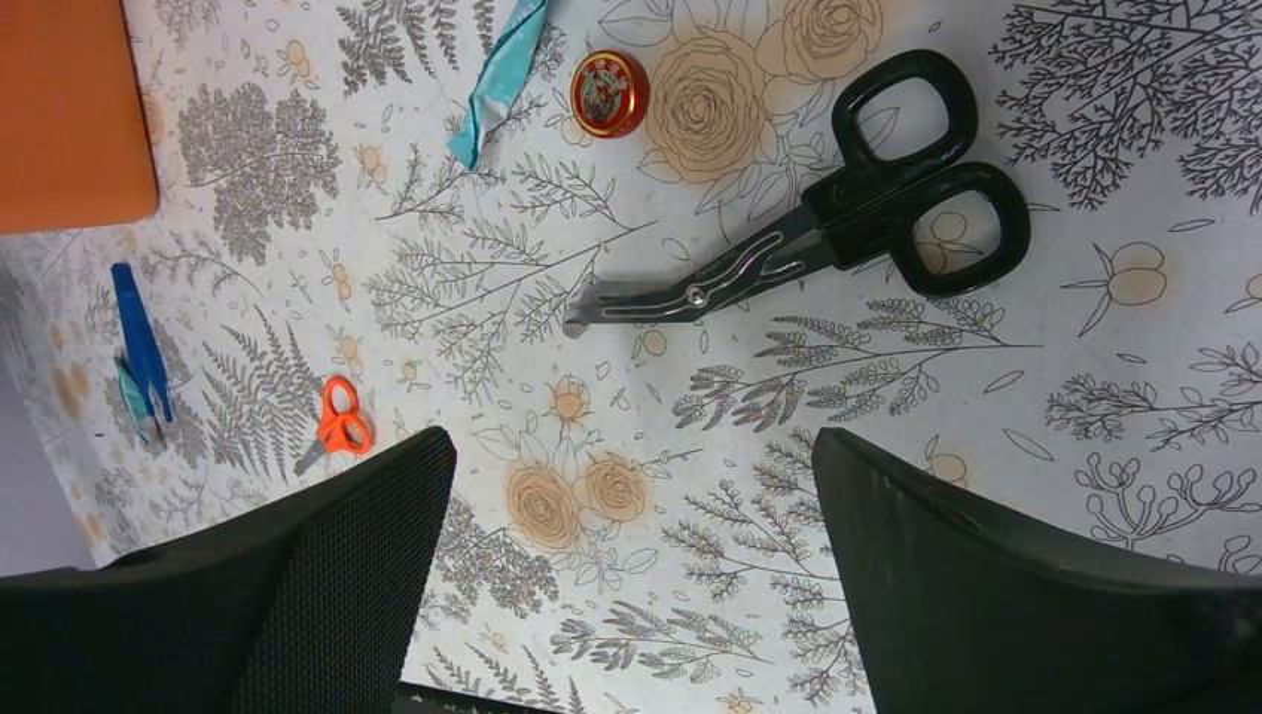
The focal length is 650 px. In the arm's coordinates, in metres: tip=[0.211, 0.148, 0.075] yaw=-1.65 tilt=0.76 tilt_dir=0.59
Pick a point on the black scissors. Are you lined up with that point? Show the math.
Black scissors: pixel (851, 222)
Going straight down, the gripper lands at: (750, 363)
Error right in the image ≈ 0.030 m
Error up in the image ≈ 0.047 m
Image right, in the arm's axes = (cos(yaw), sin(yaw)) = (cos(-1.65), sin(-1.65)) = (-0.079, -0.997)
Image up, in the arm's axes = (-sin(yaw), cos(yaw)) = (0.997, -0.079)
Move = error right · image right + error up · image up = 0.030 · (-0.079, -0.997) + 0.047 · (0.997, -0.079) = (0.044, -0.034) m
Goal = tip + move = (0.211, 0.148) + (0.044, -0.034) = (0.255, 0.114) m
Length of the move = √(0.044² + (-0.034)²) = 0.056 m
Lined up (within 0.02 m)? 0.056 ≥ 0.02, so no
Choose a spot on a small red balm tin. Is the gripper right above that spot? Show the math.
Small red balm tin: pixel (610, 81)
Going straight down, the gripper lands at: (750, 363)
Error right in the image ≈ -0.044 m
Error up in the image ≈ 0.087 m
Image right, in the arm's axes = (cos(yaw), sin(yaw)) = (cos(-1.65), sin(-1.65)) = (-0.079, -0.997)
Image up, in the arm's axes = (-sin(yaw), cos(yaw)) = (0.997, -0.079)
Move = error right · image right + error up · image up = -0.044 · (-0.079, -0.997) + 0.087 · (0.997, -0.079) = (0.090, 0.037) m
Goal = tip + move = (0.211, 0.148) + (0.090, 0.037) = (0.301, 0.185) m
Length of the move = √(0.090² + 0.037²) = 0.097 m
Lined up (within 0.02 m)? 0.097 ≥ 0.02, so no
